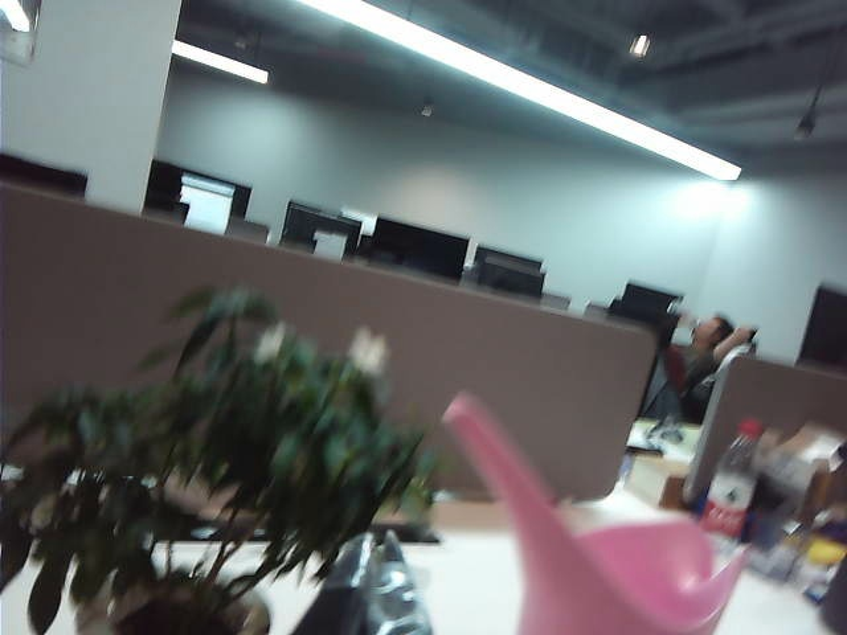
Q1. Along the approach vector, what's the offset from the TCP to the plant at <271, 423>?
A1. Roughly 14.3 cm

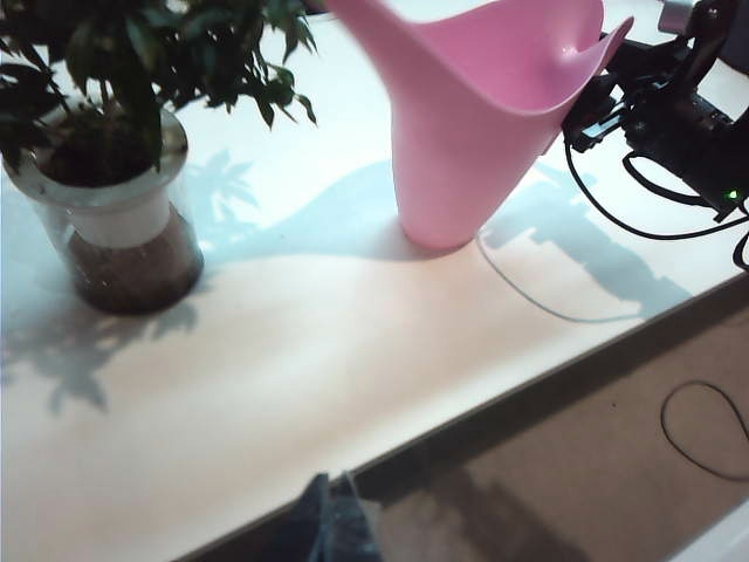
Q2. Along the approach vector, what's the offset from the TCP to the plant at <149, 55>?
A2. Roughly 12.8 cm

